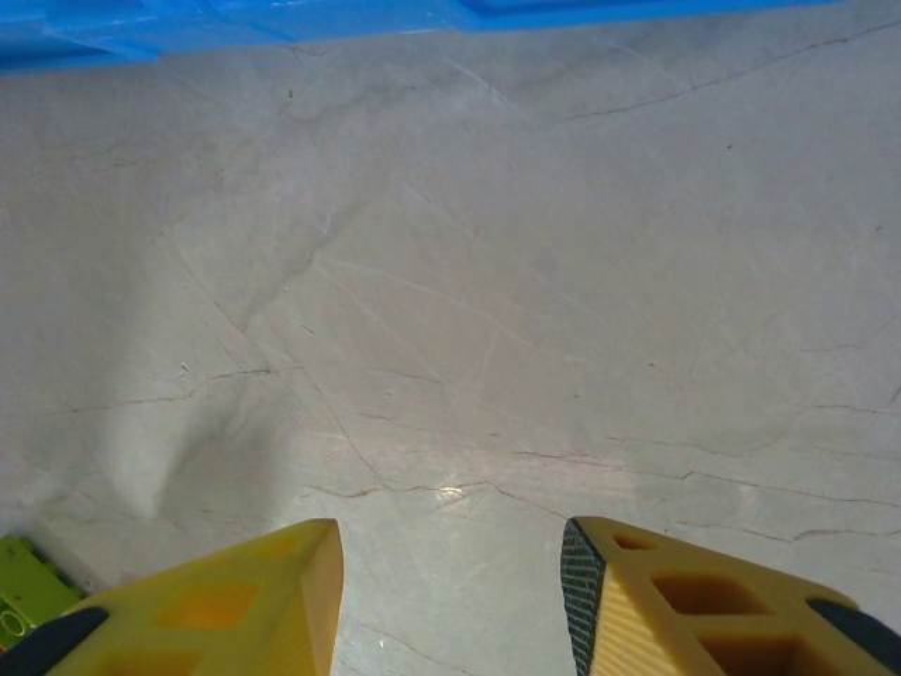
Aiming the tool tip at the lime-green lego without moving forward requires 18.2 cm to the left and 13.6 cm down.
